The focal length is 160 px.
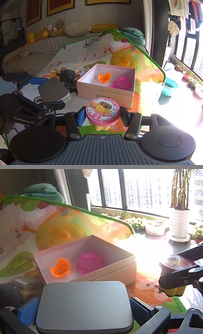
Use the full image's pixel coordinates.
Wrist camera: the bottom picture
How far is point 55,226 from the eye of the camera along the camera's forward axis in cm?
56.9

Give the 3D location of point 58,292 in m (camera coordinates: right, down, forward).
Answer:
(-0.038, 0.036, 0.132)

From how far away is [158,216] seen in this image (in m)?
2.42

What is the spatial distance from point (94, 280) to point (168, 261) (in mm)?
152

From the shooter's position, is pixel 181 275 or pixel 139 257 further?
pixel 139 257

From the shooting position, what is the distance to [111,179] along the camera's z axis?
119.09 inches

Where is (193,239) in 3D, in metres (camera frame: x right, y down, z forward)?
(1.188, -0.170, 1.764)

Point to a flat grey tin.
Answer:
(84, 307)

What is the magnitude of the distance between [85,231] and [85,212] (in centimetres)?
8.0

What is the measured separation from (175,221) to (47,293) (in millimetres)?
1908

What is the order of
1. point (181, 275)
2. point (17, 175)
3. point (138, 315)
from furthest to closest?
1. point (17, 175)
2. point (181, 275)
3. point (138, 315)

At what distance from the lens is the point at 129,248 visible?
0.50 meters

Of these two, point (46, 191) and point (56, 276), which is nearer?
point (56, 276)

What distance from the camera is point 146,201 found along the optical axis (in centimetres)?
265.6

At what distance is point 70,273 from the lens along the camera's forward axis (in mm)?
416

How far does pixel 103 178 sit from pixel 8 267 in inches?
126.31

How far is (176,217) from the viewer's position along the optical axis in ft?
5.56

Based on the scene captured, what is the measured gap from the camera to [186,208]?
1.66 m
